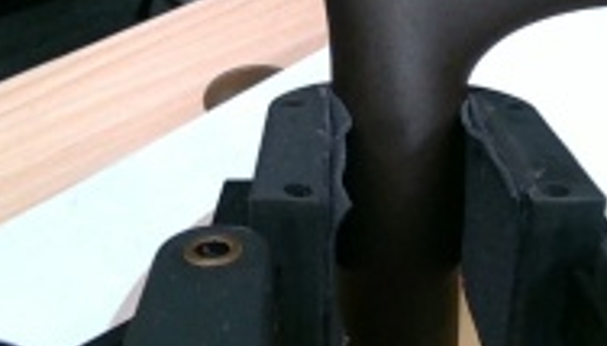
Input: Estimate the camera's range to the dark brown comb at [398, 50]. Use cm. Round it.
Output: roughly 10 cm
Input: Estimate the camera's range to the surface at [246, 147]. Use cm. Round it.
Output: roughly 27 cm
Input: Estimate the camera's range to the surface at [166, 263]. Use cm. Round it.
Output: roughly 7 cm
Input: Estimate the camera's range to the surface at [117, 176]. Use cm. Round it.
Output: roughly 26 cm
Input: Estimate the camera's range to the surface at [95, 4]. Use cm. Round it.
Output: roughly 149 cm
